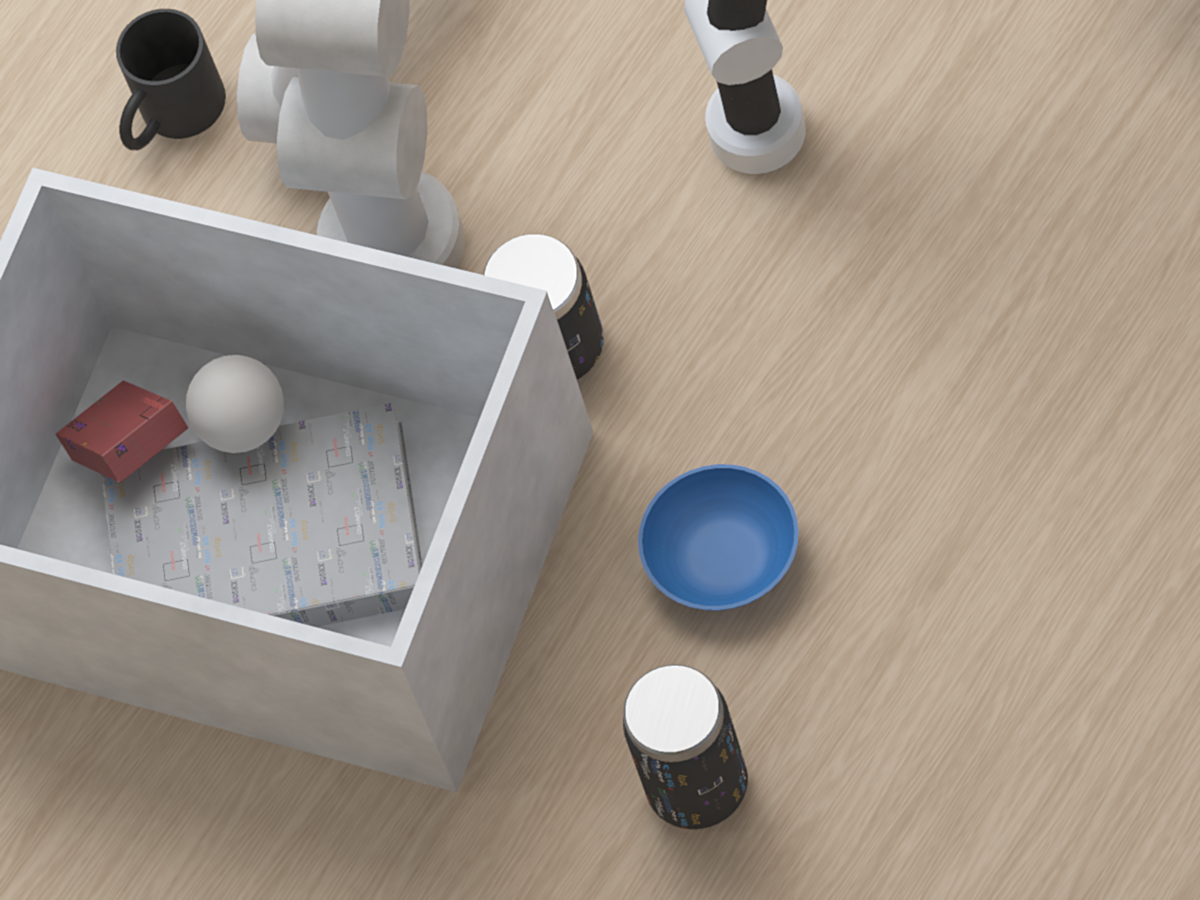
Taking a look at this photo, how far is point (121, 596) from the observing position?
342.2cm

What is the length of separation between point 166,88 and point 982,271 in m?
0.637

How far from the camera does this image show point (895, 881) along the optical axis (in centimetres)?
347.3

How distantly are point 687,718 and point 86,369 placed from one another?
0.611 metres

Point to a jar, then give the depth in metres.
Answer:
[684,747], 3.396 metres

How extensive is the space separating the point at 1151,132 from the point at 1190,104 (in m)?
0.037

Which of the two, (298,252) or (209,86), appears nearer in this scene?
(298,252)

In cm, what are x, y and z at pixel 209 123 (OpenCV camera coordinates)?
(-30.2, -25.3, 383.5)

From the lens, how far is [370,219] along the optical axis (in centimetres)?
366.2

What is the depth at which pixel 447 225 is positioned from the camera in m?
3.727

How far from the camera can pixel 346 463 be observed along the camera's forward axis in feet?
11.964

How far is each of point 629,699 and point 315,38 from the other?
20.44 inches

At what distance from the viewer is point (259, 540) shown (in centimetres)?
362.8

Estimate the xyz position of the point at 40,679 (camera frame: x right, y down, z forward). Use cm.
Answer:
(-41.2, 16.9, 364.3)

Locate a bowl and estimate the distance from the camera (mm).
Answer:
(718, 537), 3610 mm

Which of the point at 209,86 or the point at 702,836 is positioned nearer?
the point at 702,836

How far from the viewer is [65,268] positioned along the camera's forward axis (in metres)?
3.655

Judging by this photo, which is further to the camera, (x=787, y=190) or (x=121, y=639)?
(x=787, y=190)

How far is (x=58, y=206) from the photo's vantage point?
3600mm
